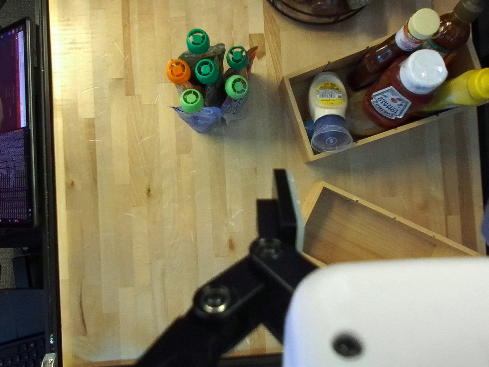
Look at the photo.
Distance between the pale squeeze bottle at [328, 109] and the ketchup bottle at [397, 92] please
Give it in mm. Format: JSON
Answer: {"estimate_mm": 101}
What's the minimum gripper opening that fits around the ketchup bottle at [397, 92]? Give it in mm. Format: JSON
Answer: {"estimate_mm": 72}
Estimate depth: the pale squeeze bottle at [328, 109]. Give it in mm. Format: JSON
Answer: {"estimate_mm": 554}
